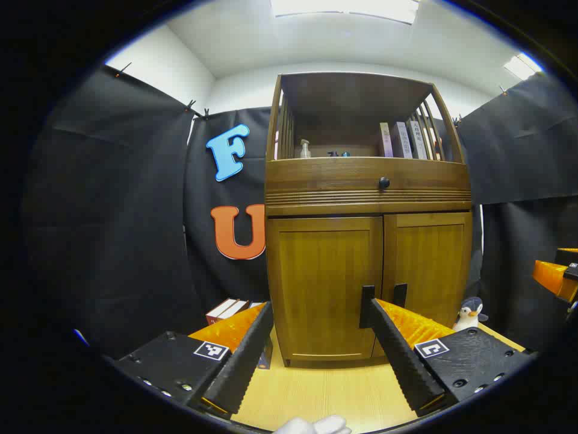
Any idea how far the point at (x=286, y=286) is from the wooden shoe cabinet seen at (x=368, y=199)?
The actual distance between the point at (x=286, y=286) and the wooden shoe cabinet seen at (x=368, y=199) is close to 31.8 cm.
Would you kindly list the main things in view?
Cabinet, books, two wall letters, penguin toy, black curtains, gripper fingers
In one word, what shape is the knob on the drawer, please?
Round
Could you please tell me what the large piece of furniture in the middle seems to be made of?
It seems to be made of brown wood.
